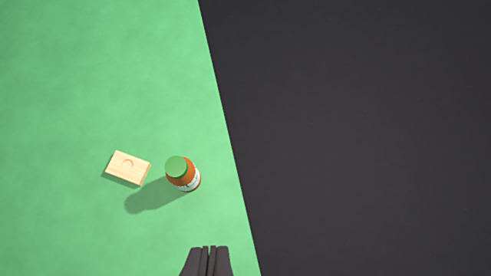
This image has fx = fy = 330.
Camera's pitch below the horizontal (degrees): 72
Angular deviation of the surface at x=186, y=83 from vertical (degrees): 90
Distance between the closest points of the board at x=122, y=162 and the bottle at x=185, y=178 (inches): 1.8
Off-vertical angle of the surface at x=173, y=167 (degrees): 90
